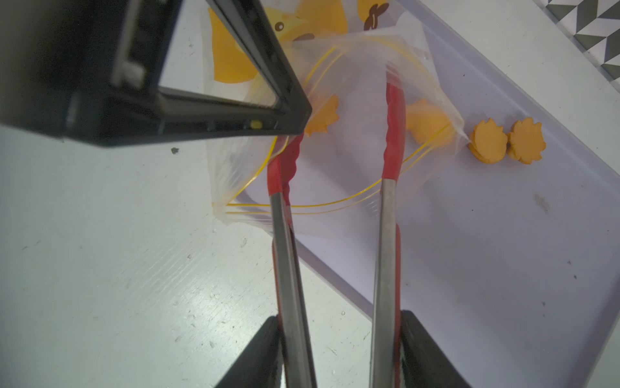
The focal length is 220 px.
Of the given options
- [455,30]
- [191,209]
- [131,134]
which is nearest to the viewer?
[131,134]

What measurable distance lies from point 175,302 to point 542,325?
349mm

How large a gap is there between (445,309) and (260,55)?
0.790 ft

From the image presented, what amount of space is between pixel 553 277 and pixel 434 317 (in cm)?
13.3

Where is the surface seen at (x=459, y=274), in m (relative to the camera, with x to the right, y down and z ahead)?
(0.136, 0.068, 0.212)

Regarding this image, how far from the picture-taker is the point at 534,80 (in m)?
0.244

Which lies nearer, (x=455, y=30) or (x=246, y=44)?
(x=246, y=44)

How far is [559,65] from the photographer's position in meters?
0.249

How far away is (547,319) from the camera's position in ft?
0.705

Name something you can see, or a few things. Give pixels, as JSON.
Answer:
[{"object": "bag", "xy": [356, 110]}]

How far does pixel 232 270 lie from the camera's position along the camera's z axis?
197 mm

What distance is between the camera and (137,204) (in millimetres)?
195

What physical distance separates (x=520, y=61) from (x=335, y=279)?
0.997 feet

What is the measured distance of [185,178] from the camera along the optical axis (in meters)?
0.201

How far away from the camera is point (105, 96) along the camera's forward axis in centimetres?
5.6

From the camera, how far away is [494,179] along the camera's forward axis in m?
0.226

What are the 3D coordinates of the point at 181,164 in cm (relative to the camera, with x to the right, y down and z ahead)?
(-13.0, -3.1, 20.2)

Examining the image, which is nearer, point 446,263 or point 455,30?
point 446,263
